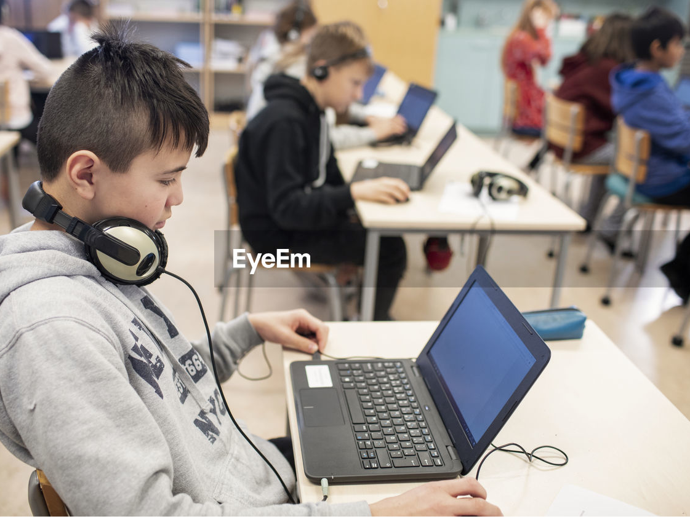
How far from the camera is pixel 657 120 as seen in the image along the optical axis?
2632mm

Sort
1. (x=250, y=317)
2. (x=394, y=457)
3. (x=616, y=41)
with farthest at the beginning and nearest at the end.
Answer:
(x=616, y=41) > (x=250, y=317) > (x=394, y=457)

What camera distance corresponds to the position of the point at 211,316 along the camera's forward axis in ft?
7.96

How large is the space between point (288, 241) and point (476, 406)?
50.3 inches

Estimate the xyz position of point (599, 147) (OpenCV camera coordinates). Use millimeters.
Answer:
(1319, -577, 3299)

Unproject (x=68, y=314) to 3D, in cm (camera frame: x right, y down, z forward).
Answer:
(-28, 6, 64)

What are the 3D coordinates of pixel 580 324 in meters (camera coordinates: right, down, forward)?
(0.41, 0.12, 1.12)

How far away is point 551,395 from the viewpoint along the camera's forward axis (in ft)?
3.21

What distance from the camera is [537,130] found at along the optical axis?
4.01 meters

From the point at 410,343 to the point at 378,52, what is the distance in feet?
15.6

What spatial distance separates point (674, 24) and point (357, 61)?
1601 millimetres

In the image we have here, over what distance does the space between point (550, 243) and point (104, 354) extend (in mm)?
2692

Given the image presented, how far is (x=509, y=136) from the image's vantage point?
14.3ft

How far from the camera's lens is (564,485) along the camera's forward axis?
0.80 metres

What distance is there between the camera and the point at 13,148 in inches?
159

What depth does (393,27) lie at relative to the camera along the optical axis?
17.6 ft

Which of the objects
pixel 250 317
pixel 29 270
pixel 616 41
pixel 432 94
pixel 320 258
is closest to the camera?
pixel 29 270

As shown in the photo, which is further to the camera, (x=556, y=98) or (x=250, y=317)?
(x=556, y=98)

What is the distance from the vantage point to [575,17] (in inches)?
220

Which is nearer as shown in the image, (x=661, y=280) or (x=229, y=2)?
(x=661, y=280)

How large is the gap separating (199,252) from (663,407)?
2390 mm

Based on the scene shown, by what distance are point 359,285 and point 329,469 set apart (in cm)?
143

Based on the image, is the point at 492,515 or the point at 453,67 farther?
the point at 453,67
